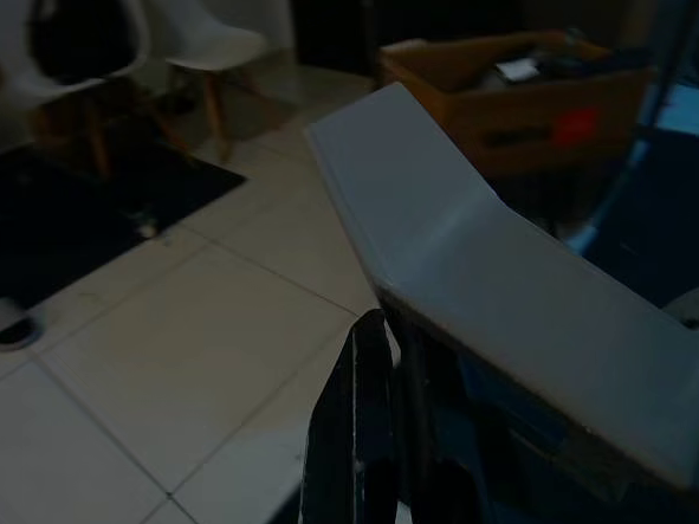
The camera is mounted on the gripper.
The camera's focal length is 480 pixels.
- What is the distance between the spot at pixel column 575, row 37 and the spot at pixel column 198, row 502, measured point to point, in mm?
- Measured point to point, the spot at pixel column 575, row 37 and the spot at pixel column 198, row 502 are 1128mm apart.
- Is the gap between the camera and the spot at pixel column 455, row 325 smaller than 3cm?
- No.
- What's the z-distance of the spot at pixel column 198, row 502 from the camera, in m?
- Relative to the camera, the spot at pixel column 198, row 502 sits at a depth of 0.862m.
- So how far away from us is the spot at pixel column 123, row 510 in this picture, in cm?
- The spot at pixel column 123, row 510 appears at a camera distance of 86.8cm.
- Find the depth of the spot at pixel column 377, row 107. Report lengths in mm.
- Measured from the camera, the spot at pixel column 377, row 107 is 99mm away.
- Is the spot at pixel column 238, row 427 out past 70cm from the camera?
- Yes.
